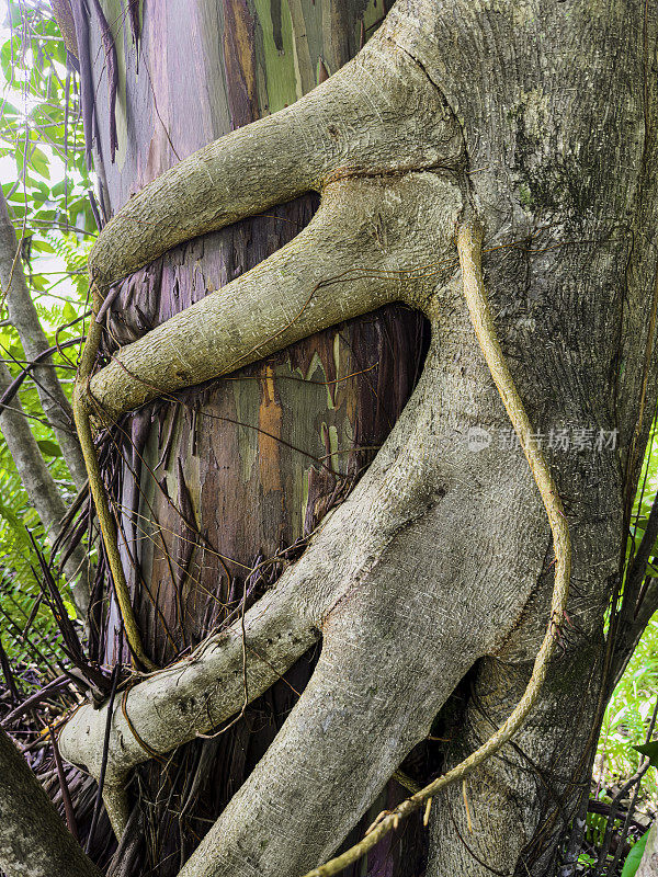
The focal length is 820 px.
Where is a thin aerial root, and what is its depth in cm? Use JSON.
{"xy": [100, 490], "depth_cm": 139.3}
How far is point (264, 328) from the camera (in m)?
1.31
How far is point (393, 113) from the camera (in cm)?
133.2
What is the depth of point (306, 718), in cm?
127.7
